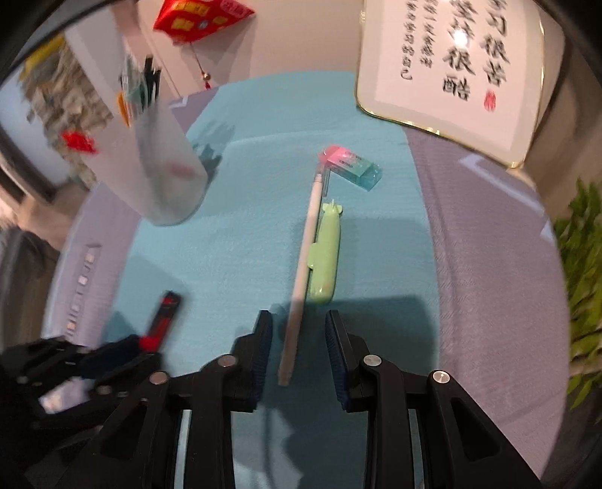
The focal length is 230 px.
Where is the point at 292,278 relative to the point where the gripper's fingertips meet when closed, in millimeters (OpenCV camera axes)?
(-5, -23, 10)

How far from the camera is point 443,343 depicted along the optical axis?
0.353 ft

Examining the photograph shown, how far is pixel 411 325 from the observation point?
11.6 cm

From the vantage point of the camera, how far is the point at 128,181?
0.12m

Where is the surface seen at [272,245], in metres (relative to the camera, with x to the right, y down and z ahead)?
(-0.018, -0.008, 0.151)

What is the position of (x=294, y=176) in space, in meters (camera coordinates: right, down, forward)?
(-0.004, -0.063, 0.174)

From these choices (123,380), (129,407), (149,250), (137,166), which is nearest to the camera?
(129,407)

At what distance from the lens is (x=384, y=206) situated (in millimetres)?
151

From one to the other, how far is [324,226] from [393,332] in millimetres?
75

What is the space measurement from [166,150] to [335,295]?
0.15 m

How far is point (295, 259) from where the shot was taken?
14.4cm

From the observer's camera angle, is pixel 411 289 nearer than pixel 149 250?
Yes

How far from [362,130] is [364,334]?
0.18 m

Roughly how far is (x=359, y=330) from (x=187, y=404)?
0.09 meters

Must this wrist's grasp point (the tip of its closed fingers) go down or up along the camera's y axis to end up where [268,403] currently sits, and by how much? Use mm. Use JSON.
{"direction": "down", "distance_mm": 45}

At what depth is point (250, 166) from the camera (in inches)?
7.38

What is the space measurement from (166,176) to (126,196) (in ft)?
0.13

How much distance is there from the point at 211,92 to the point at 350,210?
1.080 ft

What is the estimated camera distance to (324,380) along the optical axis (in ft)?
0.37

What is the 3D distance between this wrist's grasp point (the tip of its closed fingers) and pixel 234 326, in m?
0.04

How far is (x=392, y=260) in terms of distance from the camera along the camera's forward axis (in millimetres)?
134

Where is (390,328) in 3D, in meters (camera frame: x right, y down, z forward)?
(0.051, 0.040, 0.118)

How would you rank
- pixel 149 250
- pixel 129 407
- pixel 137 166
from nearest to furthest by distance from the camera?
pixel 129 407 < pixel 137 166 < pixel 149 250

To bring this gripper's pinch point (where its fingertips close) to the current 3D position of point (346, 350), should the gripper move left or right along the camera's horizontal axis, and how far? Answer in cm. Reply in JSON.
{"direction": "right", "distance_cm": 1.8}

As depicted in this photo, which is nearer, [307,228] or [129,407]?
[129,407]

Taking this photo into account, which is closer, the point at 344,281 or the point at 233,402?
the point at 233,402

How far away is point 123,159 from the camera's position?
4.18 inches
